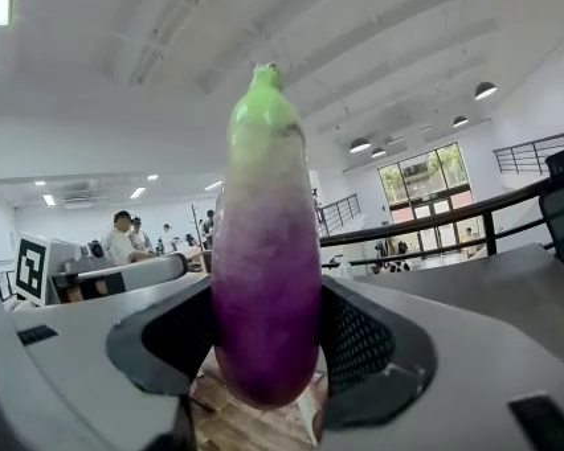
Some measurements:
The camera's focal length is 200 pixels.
What's the as-the-crow-flies distance from pixel column 358, row 146 to pixel column 305, row 36? I need it in m.
Straight line: 3.21 metres.
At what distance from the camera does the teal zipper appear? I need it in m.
I can't find the teal zipper in this picture.
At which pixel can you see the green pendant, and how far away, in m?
I can't spot any green pendant.
Need to know if pixel column 260, row 245 is further from the camera than pixel column 164, row 105. Yes or no?
No
